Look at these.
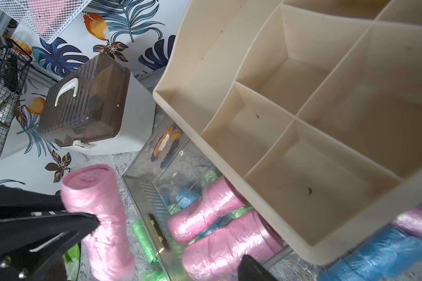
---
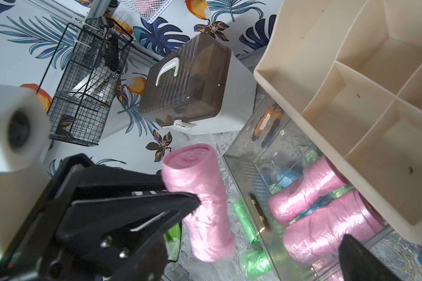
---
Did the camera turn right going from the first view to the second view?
No
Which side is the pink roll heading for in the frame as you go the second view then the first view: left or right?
Left
